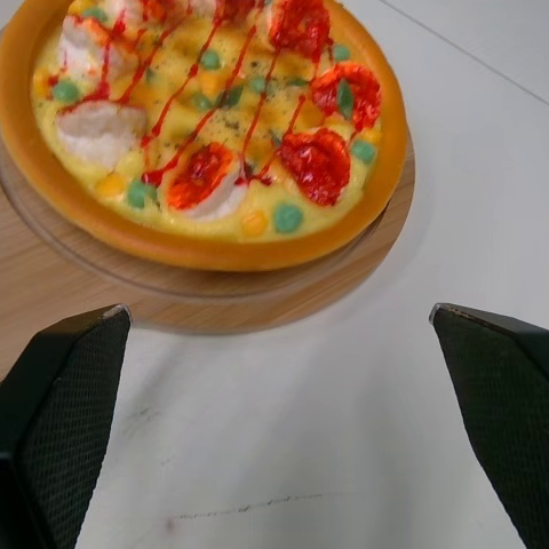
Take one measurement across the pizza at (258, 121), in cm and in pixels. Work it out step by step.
Real size ≈ 13.7 cm
Edges: (36, 121), (395, 121)
Size in the image = 395 − 36 = 359 px
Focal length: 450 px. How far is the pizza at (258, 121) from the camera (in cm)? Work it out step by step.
Distance = focal length × real size / size in the image = 450 × 13.7 / 359 = 17.2 cm
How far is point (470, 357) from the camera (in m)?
0.087
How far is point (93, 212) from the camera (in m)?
0.139
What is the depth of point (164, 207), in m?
0.145
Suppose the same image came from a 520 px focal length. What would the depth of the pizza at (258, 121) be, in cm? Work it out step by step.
Distance = focal length × real size / size in the image = 520 × 13.7 / 359 = 19.8 cm
